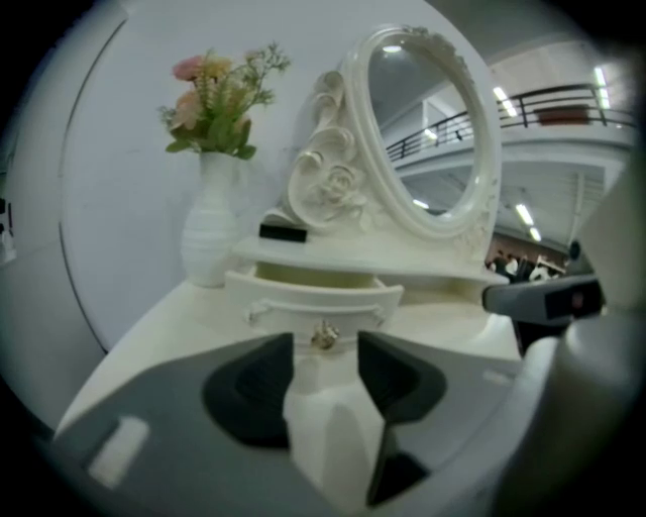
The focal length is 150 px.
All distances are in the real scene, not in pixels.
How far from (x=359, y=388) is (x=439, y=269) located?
213 mm

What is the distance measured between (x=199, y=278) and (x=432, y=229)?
463mm

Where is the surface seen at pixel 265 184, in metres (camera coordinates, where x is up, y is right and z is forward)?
(0.143, -0.110, 0.265)

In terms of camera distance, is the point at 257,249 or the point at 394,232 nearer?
the point at 257,249

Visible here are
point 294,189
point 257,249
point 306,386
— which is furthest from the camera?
point 294,189

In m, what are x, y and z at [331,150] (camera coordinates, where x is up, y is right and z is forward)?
(0.186, 0.014, 0.230)

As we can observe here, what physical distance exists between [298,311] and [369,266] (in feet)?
0.307

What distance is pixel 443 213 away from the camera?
34.8 centimetres

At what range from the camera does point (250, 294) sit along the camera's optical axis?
4.38 inches

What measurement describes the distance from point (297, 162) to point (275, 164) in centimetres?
6.6

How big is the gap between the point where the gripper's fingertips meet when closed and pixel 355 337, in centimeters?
4.7

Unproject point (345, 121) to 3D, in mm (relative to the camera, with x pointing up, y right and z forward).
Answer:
(241, 39, 212)

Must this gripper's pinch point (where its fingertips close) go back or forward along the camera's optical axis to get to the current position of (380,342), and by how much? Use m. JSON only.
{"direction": "back", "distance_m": 0.036}

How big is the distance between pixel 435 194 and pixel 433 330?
3.972 metres

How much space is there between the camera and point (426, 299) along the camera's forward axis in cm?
30.4

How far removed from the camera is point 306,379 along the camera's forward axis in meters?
0.113

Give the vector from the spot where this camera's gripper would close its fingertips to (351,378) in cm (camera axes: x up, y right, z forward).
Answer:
(-5.8, 1.8, 1.0)

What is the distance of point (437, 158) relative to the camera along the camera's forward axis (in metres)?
2.230

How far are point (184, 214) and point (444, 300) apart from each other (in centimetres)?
62.4

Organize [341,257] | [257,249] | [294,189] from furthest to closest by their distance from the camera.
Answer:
[294,189]
[341,257]
[257,249]

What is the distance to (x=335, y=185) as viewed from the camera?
231 mm

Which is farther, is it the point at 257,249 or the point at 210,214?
the point at 210,214

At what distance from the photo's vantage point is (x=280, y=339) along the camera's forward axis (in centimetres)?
9.2

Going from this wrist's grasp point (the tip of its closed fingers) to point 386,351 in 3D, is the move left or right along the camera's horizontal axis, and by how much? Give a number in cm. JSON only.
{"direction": "right", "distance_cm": 2.2}

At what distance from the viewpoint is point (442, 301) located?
30.5 cm

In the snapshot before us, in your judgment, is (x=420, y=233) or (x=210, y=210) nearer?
(x=210, y=210)

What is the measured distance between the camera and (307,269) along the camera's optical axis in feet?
0.524
